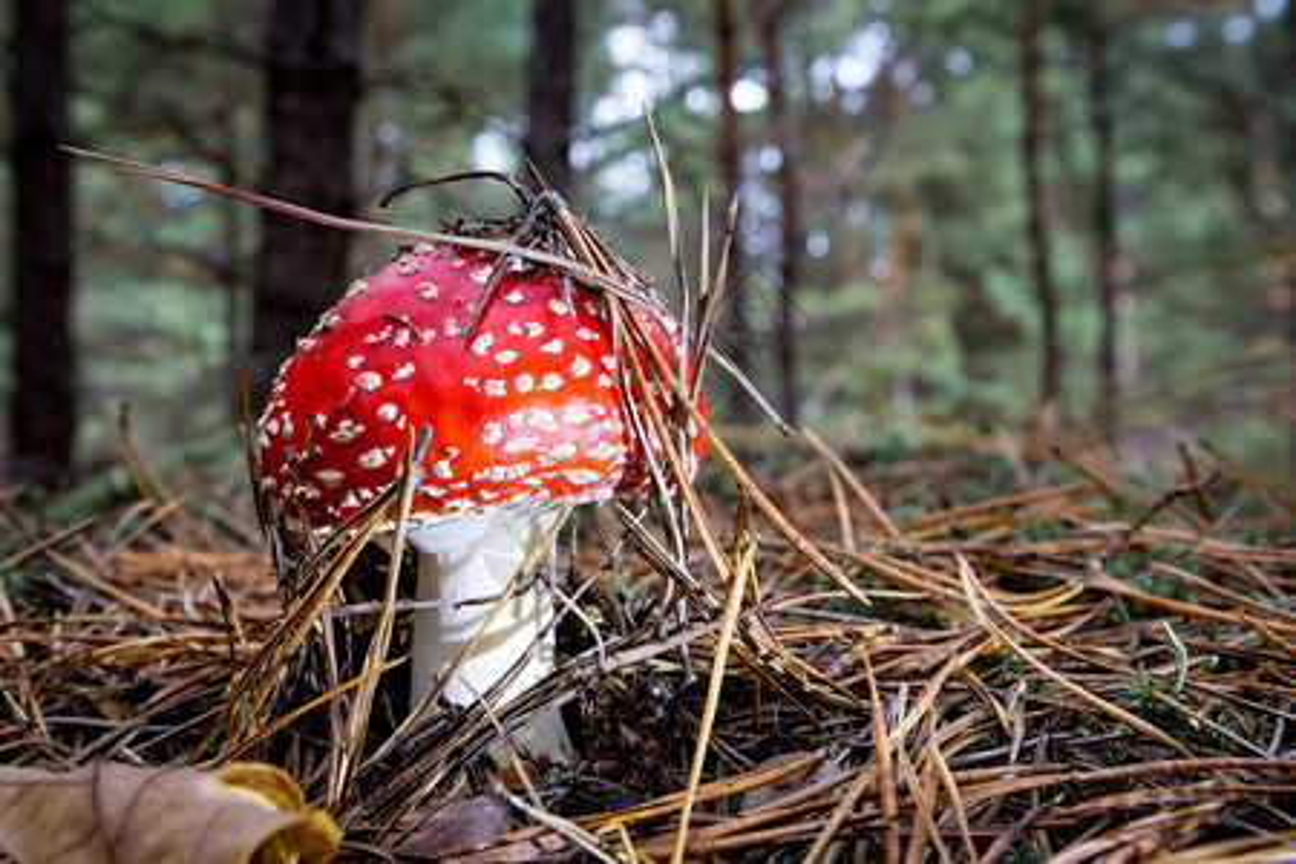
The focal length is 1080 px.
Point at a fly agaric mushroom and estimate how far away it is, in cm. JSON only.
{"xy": [482, 436], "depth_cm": 16.7}
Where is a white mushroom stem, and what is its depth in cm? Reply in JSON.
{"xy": [468, 603], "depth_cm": 17.8}
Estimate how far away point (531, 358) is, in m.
0.17
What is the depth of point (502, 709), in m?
0.18
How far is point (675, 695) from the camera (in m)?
0.18
